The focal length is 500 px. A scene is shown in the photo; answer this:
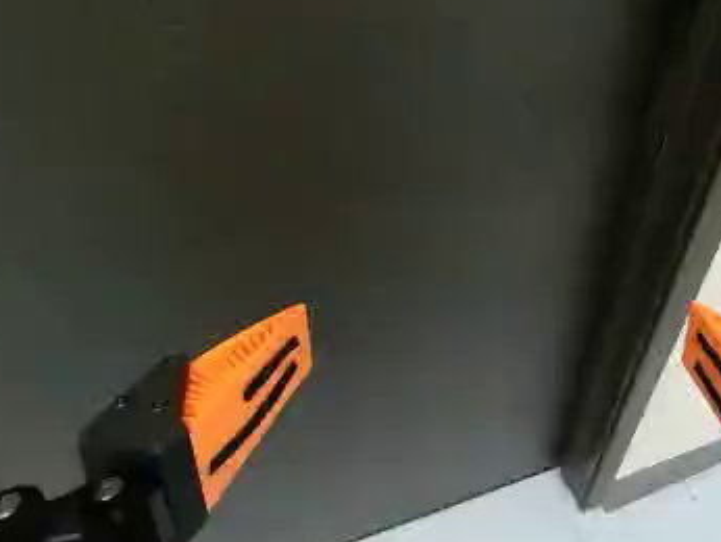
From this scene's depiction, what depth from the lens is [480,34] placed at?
32.1 cm

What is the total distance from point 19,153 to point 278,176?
0.496ft

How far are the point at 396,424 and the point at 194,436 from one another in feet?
1.889

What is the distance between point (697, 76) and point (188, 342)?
1.608 feet

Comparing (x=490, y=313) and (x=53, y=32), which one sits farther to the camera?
(x=490, y=313)

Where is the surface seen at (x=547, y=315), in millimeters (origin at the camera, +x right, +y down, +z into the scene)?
(221, 56, 578)

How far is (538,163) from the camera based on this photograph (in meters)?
0.410

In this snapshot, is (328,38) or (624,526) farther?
(624,526)

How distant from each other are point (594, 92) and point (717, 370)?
0.963ft

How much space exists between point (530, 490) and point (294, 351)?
864 millimetres

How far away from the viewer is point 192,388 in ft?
0.489

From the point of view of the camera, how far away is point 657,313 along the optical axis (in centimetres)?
47.2

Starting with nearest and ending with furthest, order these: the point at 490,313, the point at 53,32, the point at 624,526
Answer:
1. the point at 53,32
2. the point at 490,313
3. the point at 624,526

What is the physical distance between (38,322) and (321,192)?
9.64 inches

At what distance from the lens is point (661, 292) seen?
1.484ft

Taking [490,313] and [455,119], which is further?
[490,313]

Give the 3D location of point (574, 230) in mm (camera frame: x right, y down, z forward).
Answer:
(216, -39, 479)

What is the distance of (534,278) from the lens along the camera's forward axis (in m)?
0.523

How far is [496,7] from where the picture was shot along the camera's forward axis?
0.308m

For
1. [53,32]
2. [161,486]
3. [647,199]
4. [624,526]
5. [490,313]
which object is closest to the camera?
[161,486]

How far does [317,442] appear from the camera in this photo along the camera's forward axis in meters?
0.677

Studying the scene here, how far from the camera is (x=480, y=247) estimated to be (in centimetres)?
47.8

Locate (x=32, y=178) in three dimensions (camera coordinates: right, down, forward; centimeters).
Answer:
(-20.7, -6.3, 37.8)
